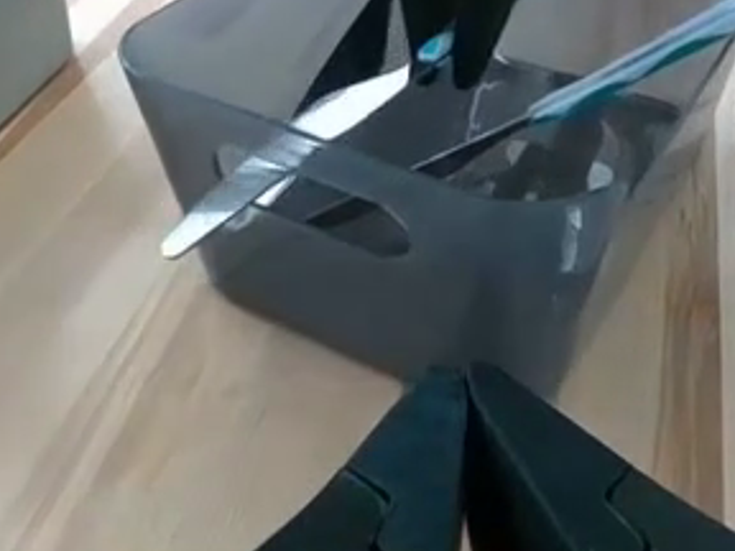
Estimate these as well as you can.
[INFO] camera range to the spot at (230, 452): 22.3 cm
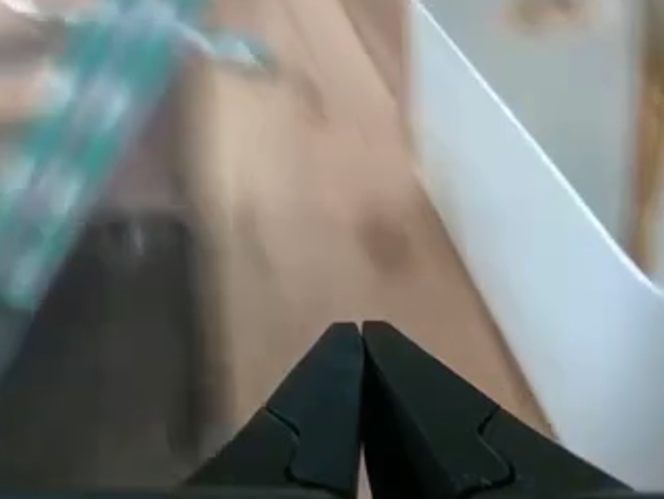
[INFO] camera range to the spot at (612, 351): 16.3 cm
